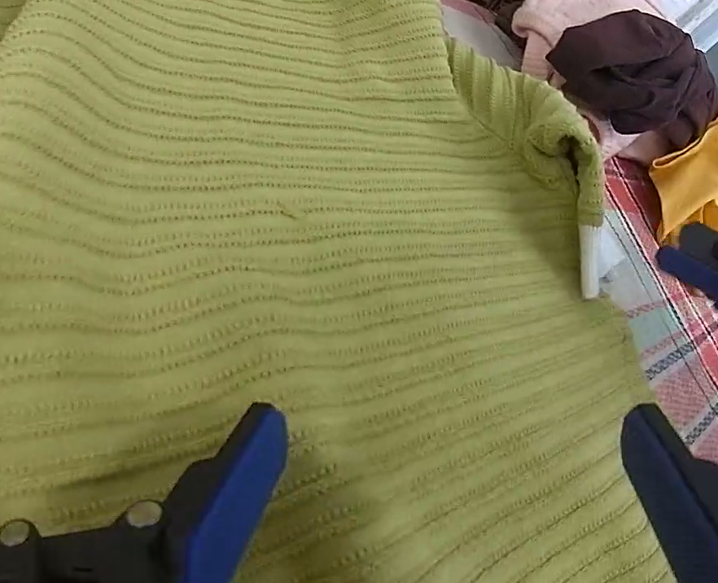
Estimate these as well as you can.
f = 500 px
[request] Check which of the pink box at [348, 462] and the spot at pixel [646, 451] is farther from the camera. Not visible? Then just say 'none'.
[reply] none
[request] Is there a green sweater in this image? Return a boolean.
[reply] true
